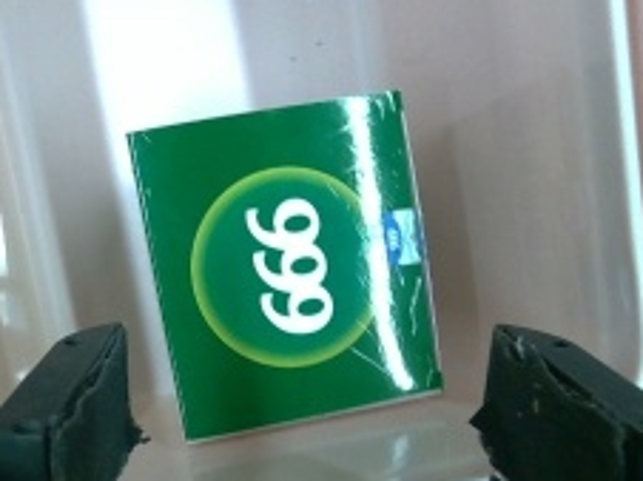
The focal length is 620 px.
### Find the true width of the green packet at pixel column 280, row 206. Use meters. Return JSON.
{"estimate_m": 0.074}

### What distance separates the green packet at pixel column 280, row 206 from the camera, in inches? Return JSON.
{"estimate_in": 6.6}

